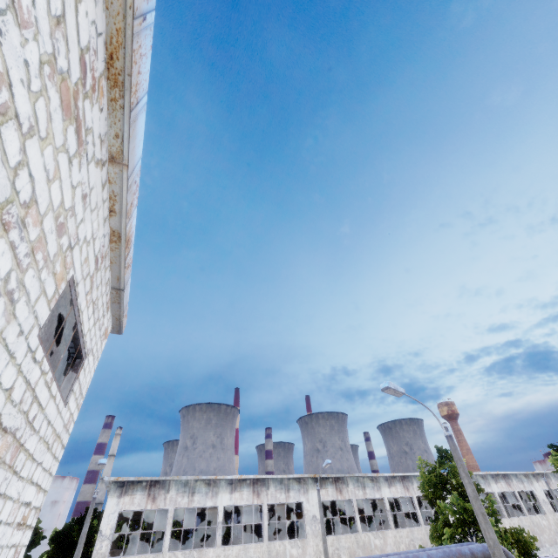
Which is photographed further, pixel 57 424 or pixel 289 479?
pixel 289 479

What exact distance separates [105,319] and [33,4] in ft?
20.6

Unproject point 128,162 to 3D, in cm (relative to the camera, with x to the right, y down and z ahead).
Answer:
(-243, -188, 450)

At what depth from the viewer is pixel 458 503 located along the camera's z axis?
577 inches

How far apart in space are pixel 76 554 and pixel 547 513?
178 ft

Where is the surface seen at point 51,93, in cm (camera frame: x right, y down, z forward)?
(-209, -170, 255)

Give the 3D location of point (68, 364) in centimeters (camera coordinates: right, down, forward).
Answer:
(-443, 179, 587)

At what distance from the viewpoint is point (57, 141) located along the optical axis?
285 cm

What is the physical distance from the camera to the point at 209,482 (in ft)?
81.6

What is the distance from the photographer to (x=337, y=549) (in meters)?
25.5

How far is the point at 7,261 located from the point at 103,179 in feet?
8.00

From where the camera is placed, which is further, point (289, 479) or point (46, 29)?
point (289, 479)

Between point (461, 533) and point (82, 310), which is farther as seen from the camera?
point (461, 533)

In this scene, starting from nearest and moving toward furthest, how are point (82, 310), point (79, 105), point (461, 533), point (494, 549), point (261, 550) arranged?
point (79, 105) < point (82, 310) < point (494, 549) < point (461, 533) < point (261, 550)

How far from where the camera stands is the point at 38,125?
8.16 ft

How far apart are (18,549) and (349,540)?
31538 mm

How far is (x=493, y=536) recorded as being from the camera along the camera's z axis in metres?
8.38

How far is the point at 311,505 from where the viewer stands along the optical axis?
26.9 meters

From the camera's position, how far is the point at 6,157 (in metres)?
2.18

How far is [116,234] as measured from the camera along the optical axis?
555 centimetres

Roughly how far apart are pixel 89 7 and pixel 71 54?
60 centimetres

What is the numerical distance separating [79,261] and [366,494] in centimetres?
3638

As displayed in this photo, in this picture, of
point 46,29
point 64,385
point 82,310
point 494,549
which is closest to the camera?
point 46,29
